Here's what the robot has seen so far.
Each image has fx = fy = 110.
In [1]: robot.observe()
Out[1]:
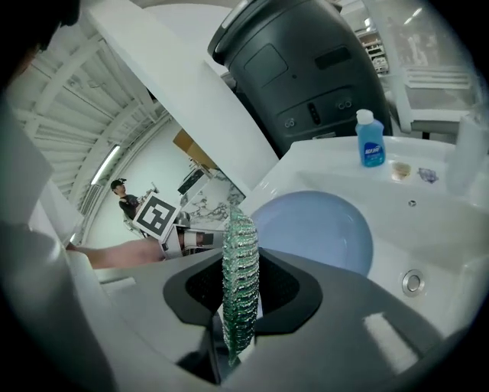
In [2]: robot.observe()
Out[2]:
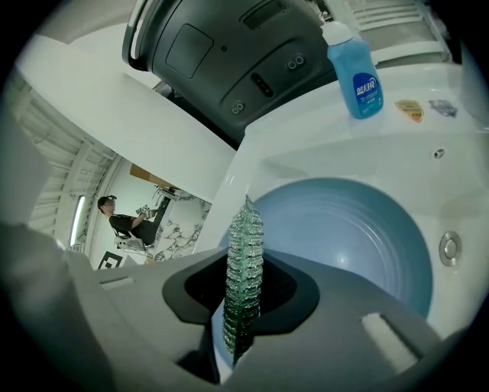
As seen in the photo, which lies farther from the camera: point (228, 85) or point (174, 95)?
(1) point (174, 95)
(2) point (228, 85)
1
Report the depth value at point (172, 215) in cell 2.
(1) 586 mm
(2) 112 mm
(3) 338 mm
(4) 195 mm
1
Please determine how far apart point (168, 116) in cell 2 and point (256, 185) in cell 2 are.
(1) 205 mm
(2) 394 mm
2
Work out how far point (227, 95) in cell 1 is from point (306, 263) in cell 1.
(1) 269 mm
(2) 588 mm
2
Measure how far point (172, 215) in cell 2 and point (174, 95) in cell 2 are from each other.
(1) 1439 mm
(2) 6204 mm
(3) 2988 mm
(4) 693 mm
4
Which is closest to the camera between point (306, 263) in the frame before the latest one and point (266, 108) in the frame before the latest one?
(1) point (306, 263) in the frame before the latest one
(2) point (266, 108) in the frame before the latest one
1
